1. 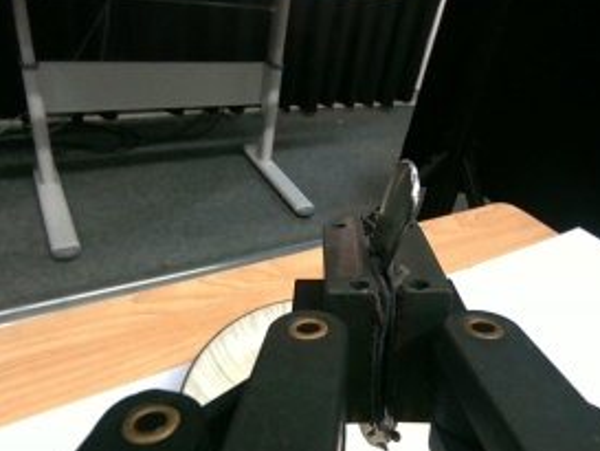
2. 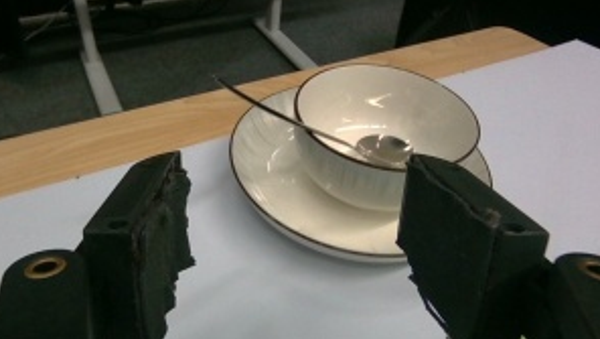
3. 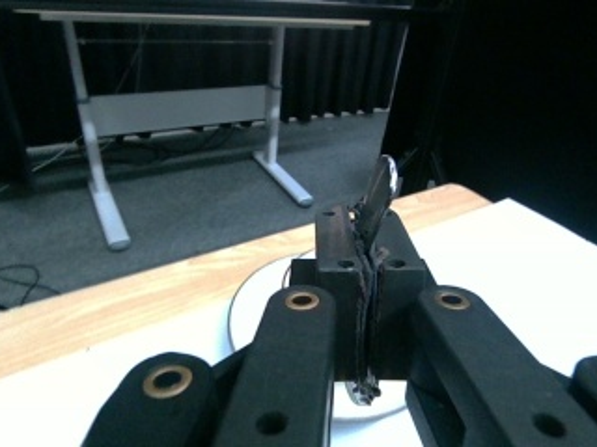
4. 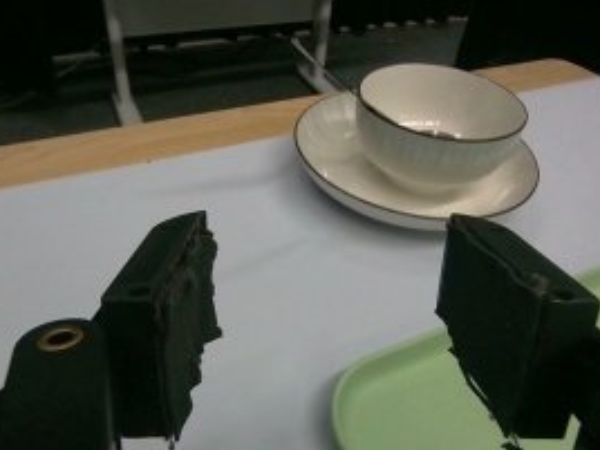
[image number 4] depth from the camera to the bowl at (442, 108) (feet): 1.3
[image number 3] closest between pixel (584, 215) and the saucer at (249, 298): saucer at (249, 298)
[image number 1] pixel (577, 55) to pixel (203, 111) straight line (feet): 5.1
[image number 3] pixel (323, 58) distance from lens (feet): 7.7
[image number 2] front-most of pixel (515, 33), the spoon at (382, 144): spoon at (382, 144)
